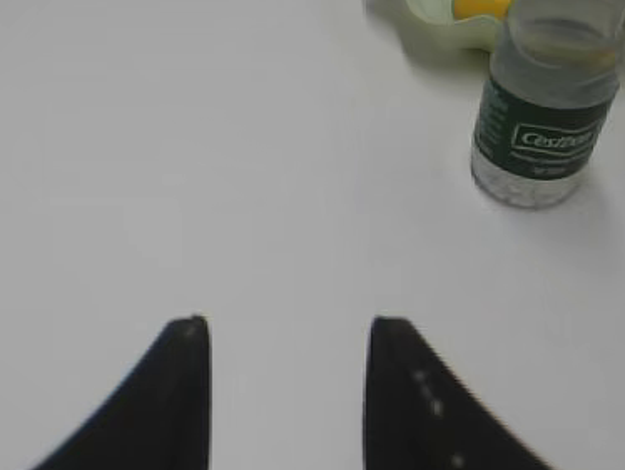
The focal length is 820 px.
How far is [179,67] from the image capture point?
0.52m

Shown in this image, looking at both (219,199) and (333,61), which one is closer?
(219,199)

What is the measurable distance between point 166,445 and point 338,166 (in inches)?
15.59

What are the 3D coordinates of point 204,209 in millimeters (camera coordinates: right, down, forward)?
(-60, -14, 451)

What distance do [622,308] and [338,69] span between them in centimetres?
22.4

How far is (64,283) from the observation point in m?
0.42

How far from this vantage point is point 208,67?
1.724 ft

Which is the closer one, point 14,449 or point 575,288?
point 14,449

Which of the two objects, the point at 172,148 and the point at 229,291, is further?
the point at 172,148

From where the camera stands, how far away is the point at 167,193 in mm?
458

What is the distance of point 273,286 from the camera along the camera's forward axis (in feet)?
1.38

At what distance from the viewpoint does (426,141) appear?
0.49 m

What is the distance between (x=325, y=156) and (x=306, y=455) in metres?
0.18

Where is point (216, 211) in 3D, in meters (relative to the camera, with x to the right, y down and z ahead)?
(-0.053, -0.013, 0.451)

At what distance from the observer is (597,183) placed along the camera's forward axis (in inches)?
18.70

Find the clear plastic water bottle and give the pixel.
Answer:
(545,84)

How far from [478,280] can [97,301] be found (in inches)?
7.62

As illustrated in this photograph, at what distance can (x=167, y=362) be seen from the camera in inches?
4.00
